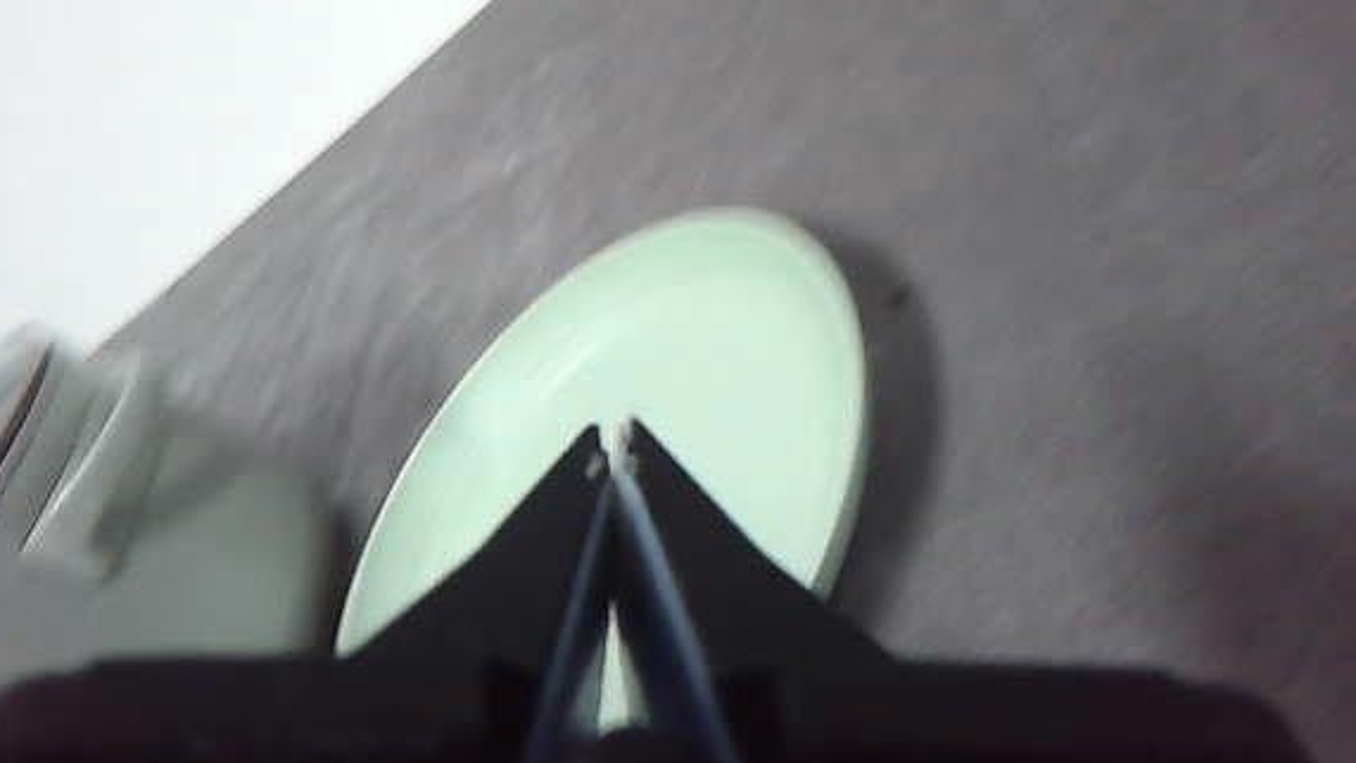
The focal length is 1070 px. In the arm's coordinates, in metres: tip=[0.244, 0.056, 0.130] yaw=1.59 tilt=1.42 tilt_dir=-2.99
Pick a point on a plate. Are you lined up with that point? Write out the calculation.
Plate: pixel (725, 367)
Where the gripper would land, going straight down: below the picture
Gap right in the picture ≈ -0.048 m
Gap up in the picture ≈ 0.156 m
Picture right, in the arm's axes = (cos(yaw), sin(yaw)) = (cos(1.59), sin(1.59)) = (-0.019, 1.000)
Picture up, in the arm's axes = (-sin(yaw), cos(yaw)) = (-1.000, -0.019)
Move = gap right × picture right + gap up × picture up = -0.048 × (-0.019, 1.000) + 0.156 × (-1.000, -0.019) = (-0.155, -0.051) m
Target = tip + move = (0.244, 0.056) + (-0.155, -0.051) = (0.089, 0.005) m
Distance to move = √((-0.155)² + (-0.051)²) = 0.163 m
Lined up (within 0.02 m)? 0.163 ≥ 0.02, so no
